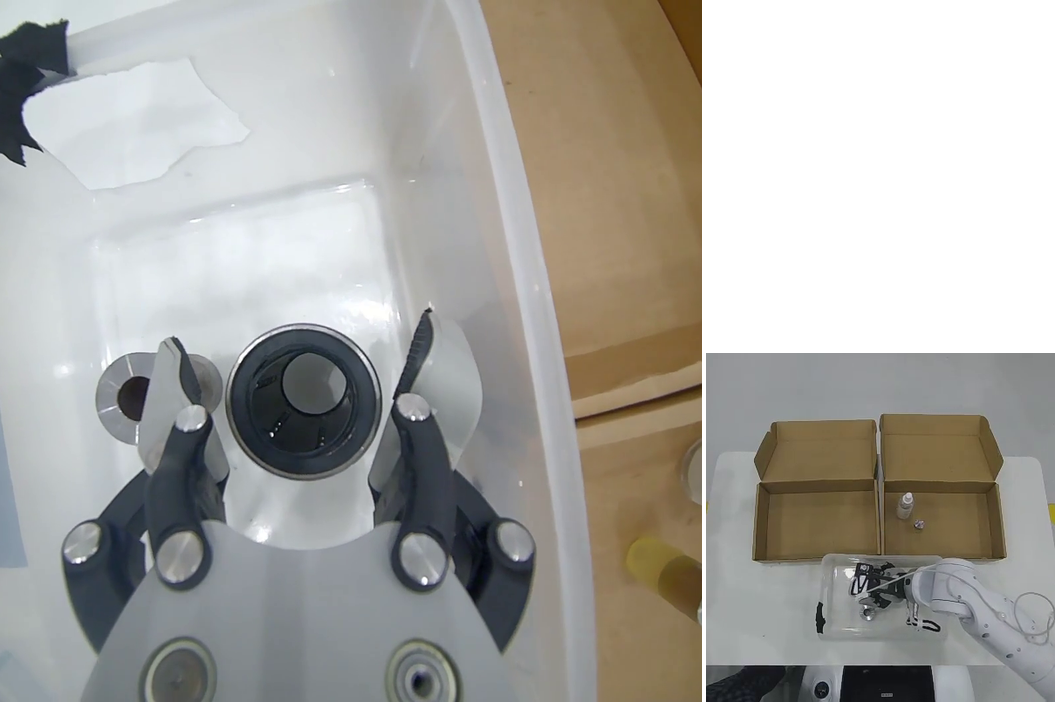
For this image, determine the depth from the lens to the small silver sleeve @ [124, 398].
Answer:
~0.12 metres
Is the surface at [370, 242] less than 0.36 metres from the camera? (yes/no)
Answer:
Yes
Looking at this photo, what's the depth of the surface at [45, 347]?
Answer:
~0.16 metres
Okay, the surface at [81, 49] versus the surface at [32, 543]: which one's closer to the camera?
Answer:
The surface at [81, 49]
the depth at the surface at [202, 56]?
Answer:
~0.08 metres
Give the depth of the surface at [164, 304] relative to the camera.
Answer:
~0.17 metres
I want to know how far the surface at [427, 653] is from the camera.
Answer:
~0.05 metres
